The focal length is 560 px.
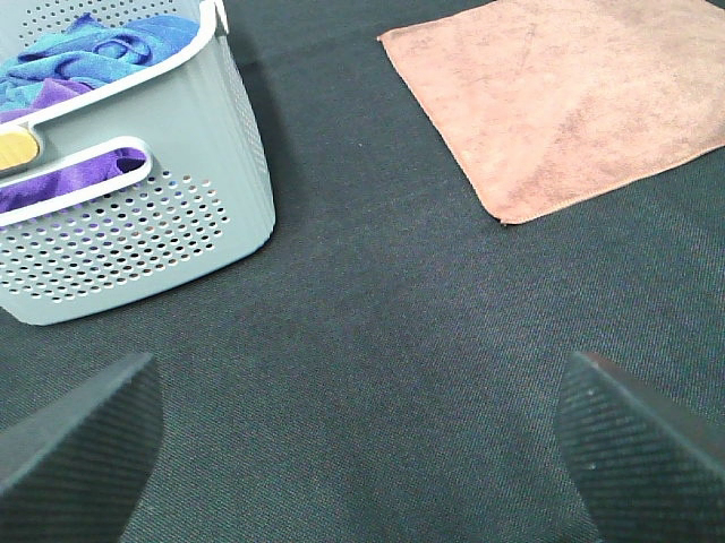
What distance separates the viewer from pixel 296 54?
68.3 centimetres

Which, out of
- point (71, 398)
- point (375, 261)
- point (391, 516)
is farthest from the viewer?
point (375, 261)

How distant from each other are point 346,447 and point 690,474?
31.0 centimetres

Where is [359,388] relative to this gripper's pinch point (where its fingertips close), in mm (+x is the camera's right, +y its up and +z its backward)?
(0, -68, -270)

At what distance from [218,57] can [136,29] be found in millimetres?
273

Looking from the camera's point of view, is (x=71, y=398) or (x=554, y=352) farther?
(x=554, y=352)

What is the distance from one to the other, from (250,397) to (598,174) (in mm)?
338

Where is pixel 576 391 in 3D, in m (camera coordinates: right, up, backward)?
(0.043, -0.029, -0.113)

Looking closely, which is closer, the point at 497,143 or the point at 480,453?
the point at 480,453

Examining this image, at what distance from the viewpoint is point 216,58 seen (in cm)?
37.6

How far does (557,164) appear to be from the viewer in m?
0.49

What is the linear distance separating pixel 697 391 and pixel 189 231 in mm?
367

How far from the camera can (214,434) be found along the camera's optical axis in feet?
1.27

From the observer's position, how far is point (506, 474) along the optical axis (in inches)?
13.40

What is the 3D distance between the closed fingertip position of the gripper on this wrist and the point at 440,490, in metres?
0.25

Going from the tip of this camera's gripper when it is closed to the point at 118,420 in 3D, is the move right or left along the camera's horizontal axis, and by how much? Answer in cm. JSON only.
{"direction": "left", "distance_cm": 4.3}

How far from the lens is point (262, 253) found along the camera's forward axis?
48.6 centimetres

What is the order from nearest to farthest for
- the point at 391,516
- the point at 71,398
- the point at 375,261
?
the point at 71,398 → the point at 391,516 → the point at 375,261

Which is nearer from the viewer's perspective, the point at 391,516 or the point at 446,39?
the point at 391,516

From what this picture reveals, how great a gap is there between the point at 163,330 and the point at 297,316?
110 millimetres

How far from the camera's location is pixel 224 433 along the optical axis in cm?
38.6

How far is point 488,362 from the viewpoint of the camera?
1.274 ft

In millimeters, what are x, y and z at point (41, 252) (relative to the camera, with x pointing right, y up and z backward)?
(-227, -4, -401)

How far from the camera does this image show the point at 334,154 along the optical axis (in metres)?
0.55

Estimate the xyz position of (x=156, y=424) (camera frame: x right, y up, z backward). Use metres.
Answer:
(-0.043, -0.037, -0.118)

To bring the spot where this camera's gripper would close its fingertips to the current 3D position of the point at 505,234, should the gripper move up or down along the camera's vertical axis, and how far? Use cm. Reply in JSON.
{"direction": "up", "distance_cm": 4.2}

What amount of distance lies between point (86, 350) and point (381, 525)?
10.74 inches
